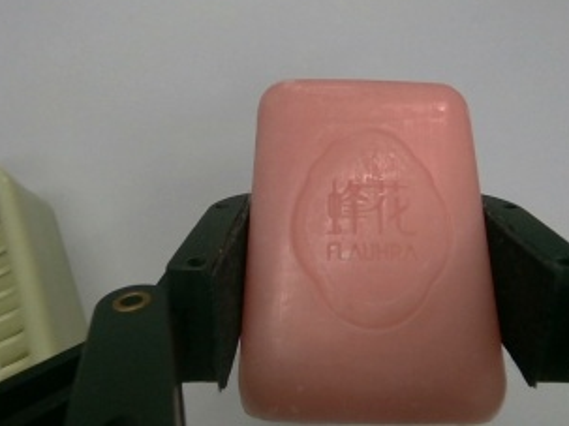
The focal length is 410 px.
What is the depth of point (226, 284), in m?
0.07
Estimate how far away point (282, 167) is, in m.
0.08
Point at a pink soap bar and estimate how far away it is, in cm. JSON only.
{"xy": [370, 342], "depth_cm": 6.9}
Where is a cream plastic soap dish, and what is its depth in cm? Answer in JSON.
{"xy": [0, 310], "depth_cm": 15.3}
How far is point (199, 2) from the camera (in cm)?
26.6
